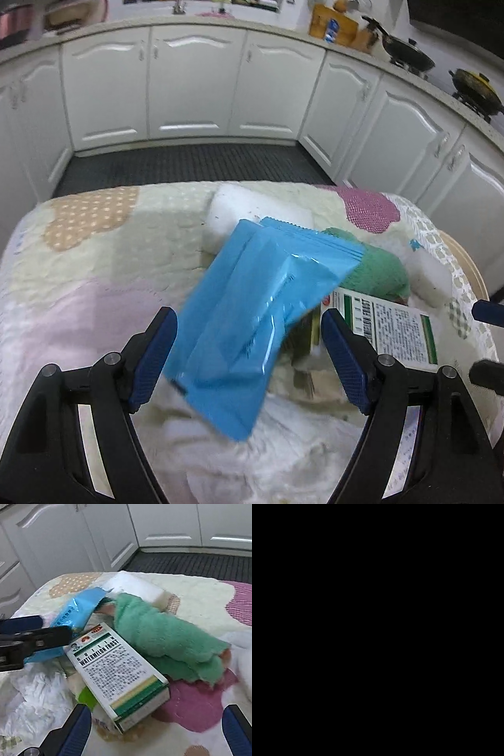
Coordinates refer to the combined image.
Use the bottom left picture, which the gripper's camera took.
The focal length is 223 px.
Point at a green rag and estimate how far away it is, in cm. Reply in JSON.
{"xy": [169, 636], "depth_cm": 18.8}
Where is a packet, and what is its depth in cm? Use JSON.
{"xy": [78, 608], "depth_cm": 20.6}
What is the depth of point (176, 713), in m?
0.189
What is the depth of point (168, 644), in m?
0.190
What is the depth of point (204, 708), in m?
0.186
